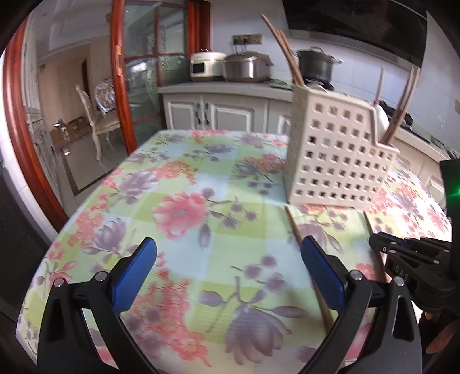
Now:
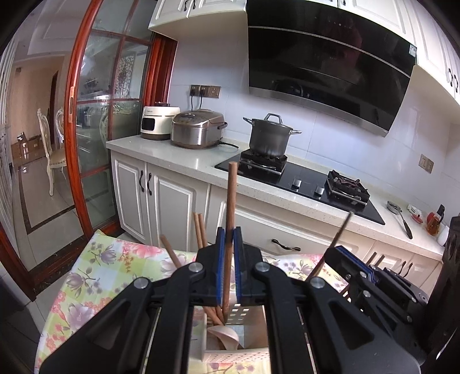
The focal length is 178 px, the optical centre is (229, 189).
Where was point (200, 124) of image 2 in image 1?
[251, 60]
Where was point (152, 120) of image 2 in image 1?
[202, 64]
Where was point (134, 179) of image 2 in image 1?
[190, 114]
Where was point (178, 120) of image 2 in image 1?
[229, 58]
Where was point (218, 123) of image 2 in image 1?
[266, 61]
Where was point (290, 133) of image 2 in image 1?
[333, 61]
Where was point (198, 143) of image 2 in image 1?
[250, 76]
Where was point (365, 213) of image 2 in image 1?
[411, 131]
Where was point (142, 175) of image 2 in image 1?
[198, 108]
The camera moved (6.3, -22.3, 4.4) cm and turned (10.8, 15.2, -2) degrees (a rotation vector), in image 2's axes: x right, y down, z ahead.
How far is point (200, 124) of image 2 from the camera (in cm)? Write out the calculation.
Same point in image 1: (251, 60)
Lens distortion: too large to triangulate
Depth ≈ 89.3 cm
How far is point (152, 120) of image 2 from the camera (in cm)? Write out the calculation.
Same point in image 1: (202, 64)
Lens distortion: too large to triangulate
Depth ≈ 97.8 cm
